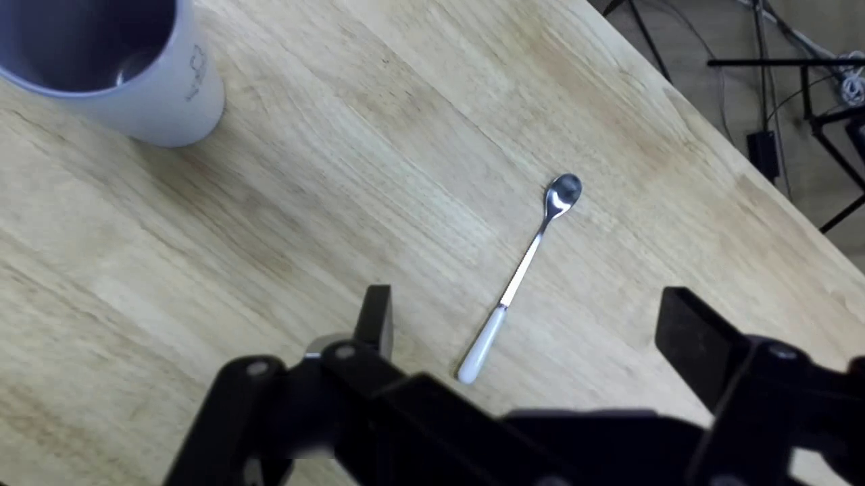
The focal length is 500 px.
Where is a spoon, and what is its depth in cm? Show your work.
Position in the image: (520, 273)
Edges: (457, 378), (573, 174)
Span in the image = sqrt((573 - 457)^2 + (378 - 174)^2) = 235 px
True span ≈ 17.9 cm
Depth = focal length * true span / span in the image = 500 * 17.9 / 235 = 38.1 cm
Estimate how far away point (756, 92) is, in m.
1.238
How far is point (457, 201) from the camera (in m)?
0.367
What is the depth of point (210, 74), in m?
0.277
